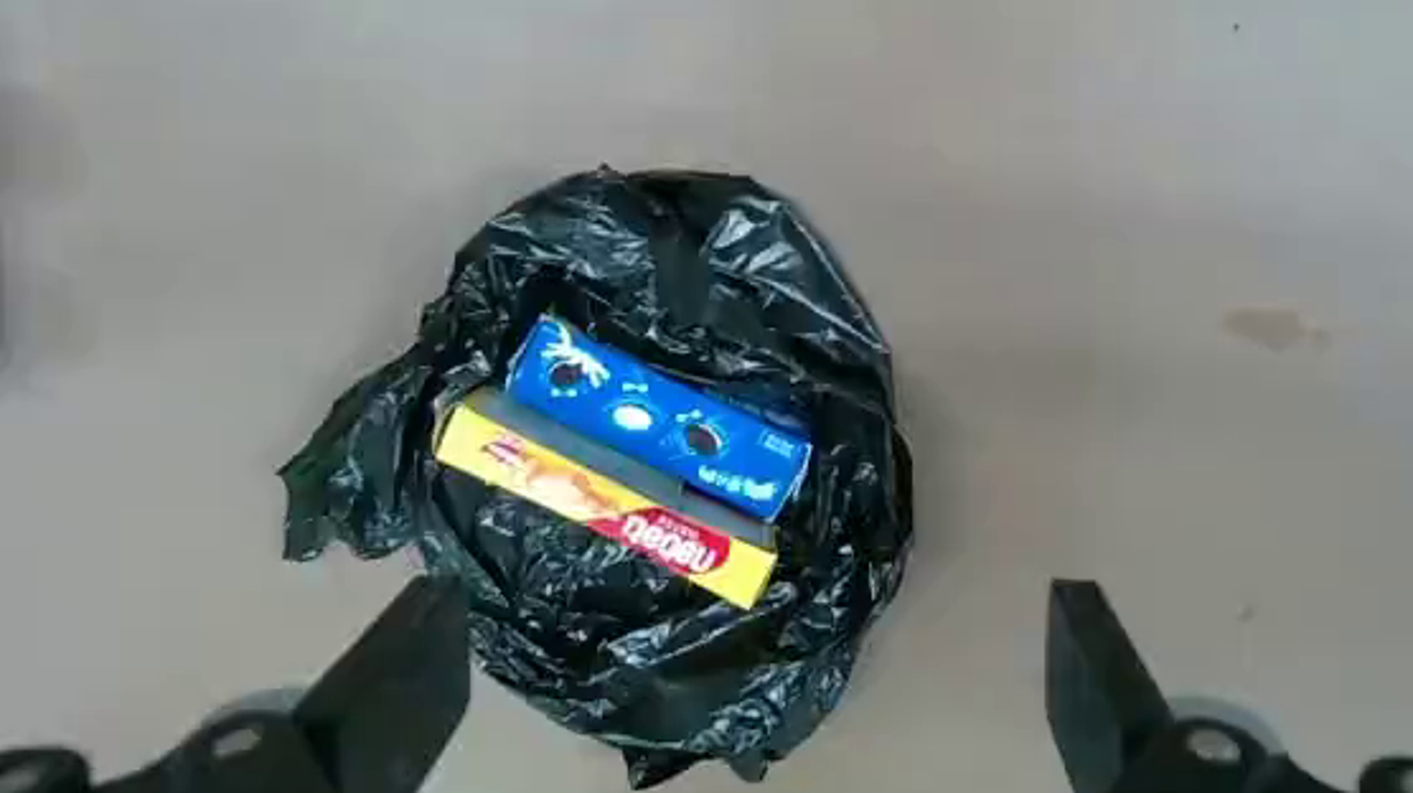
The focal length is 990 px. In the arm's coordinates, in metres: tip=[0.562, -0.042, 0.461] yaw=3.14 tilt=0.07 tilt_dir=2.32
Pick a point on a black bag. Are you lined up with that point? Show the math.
Black bag: at (695, 273)
Where the gripper would land: (779, 232)
Offset right in the picture ≈ -0.044 m
Offset up in the picture ≈ -0.012 m
Picture right, in the arm's axes = (cos(yaw), sin(yaw)) = (cos(3.14), sin(3.14)) = (-1.000, 0.002)
Picture up, in the arm's axes = (-sin(yaw), cos(yaw)) = (-0.002, -1.000)
Move = offset right × picture right + offset up × picture up = -0.044 × (-1.000, 0.002) + (-0.012) × (-0.002, -1.000) = (0.044, 0.012) m
Target = tip + move = (0.562, -0.042) + (0.044, 0.012) = (0.606, -0.030) m
Distance to move = √(0.044² + 0.012²) = 0.046 m
Lined up (within 0.02 m)? 0.046 ≥ 0.02, so no
